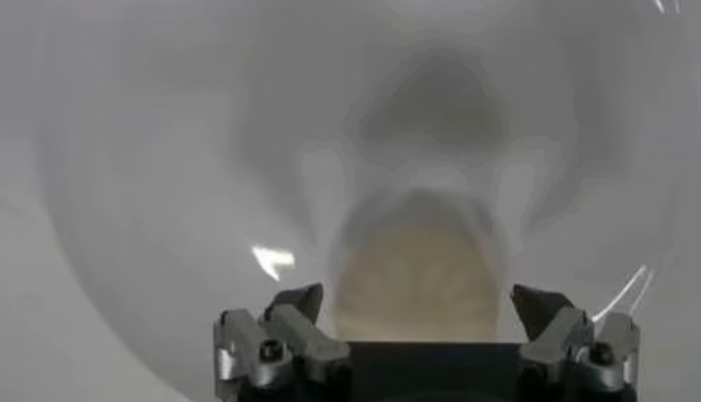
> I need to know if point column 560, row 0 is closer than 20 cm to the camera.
no
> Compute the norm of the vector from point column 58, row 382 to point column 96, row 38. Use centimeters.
17.3 cm
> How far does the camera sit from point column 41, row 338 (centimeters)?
27.0 cm
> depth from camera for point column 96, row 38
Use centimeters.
23.6 cm
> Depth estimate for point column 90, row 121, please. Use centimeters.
24.2 cm
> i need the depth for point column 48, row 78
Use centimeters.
23.5 cm
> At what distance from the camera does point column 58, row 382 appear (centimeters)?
27.1 cm
